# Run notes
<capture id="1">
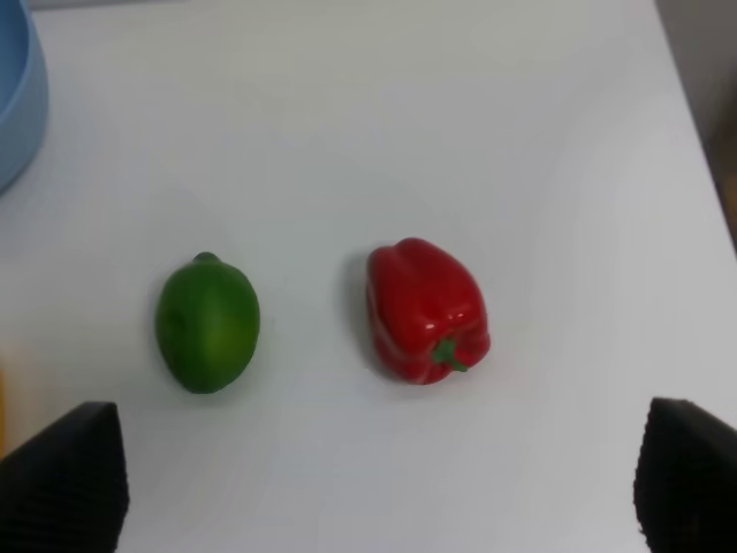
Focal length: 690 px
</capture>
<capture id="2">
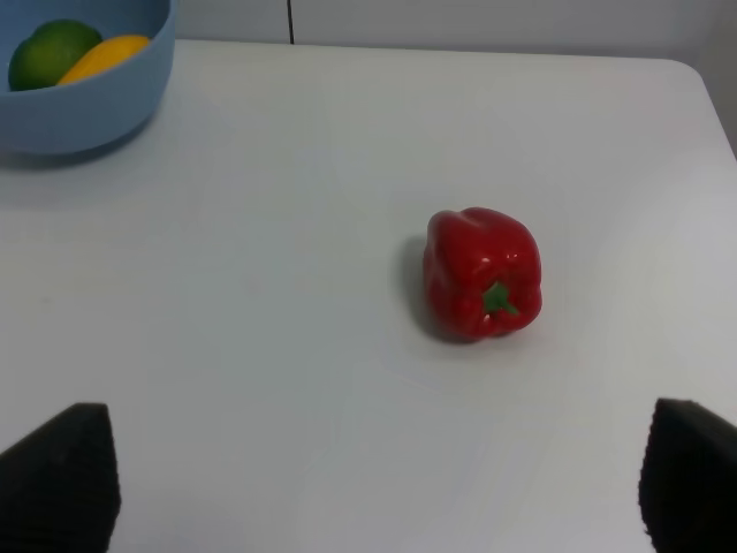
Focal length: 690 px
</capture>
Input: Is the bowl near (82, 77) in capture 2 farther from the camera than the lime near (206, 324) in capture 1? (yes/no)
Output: yes
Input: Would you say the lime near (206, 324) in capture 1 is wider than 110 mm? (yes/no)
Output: no
